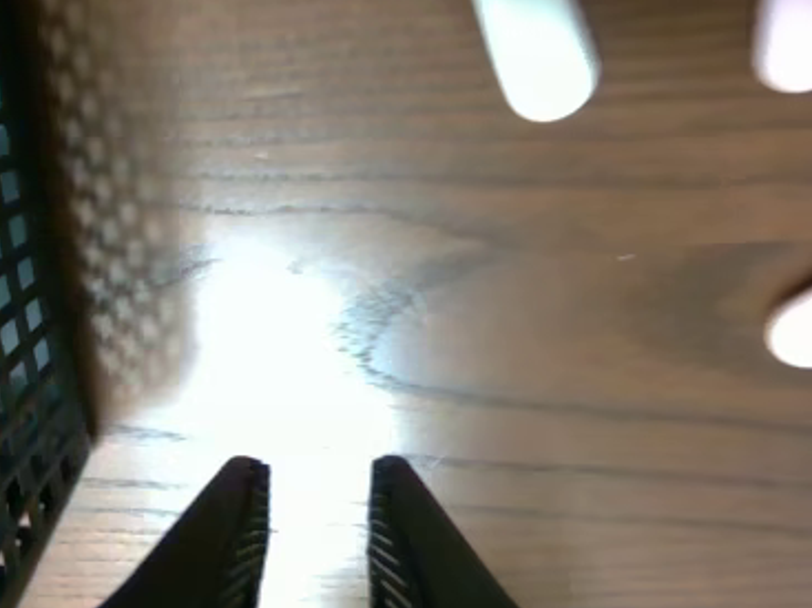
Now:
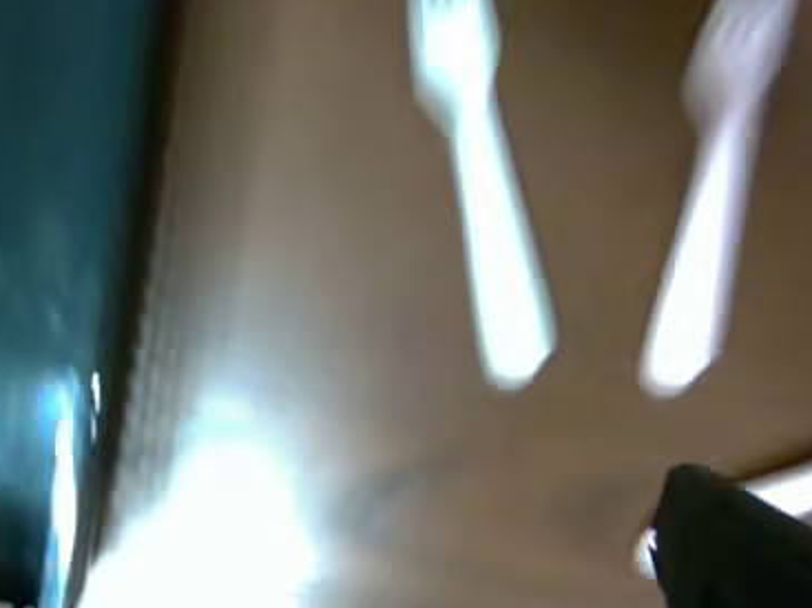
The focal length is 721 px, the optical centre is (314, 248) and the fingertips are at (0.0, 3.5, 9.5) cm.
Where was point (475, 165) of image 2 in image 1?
out of view
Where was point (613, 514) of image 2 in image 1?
[732, 286]
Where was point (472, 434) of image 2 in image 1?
[513, 208]
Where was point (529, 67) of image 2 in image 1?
out of view
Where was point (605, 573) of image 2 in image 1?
[726, 374]
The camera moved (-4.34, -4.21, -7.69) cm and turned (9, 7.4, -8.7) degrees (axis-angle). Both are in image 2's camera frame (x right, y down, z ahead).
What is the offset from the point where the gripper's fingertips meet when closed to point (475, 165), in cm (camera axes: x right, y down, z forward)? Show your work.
In image 1: out of view, so can't triangulate
Estimated depth ≈ 26.9 cm
Right of the camera = (x − centre x) × depth / focal length = (475 − 314) × 26.9 / 721 = 6.0 cm
Down from the camera = (y − centre y) × depth / focal length = (165 − 248) × 26.9 / 721 = -3.1 cm
Offset = (right, down, depth) − fingertips = (6.0, -3.1, 26.9) − (0.0, 3.5, 9.5) = (6.0, -6.6, 17.4) cm
Between the fingers? no
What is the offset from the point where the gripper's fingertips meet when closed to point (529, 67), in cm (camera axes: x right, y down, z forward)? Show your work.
In image 1: out of view, so can't triangulate
Estimated depth ≈ 26.4 cm
Right of the camera = (x − centre x) × depth / focal length = (529 − 314) × 26.4 / 721 = 7.9 cm
Down from the camera = (y − centre y) × depth / focal length = (67 − 248) × 26.4 / 721 = -6.6 cm
Offset = (right, down, depth) − fingertips = (7.9, -6.6, 26.4) − (0.0, 3.5, 9.5) = (7.9, -10.1, 16.9) cm
Between the fingers? no
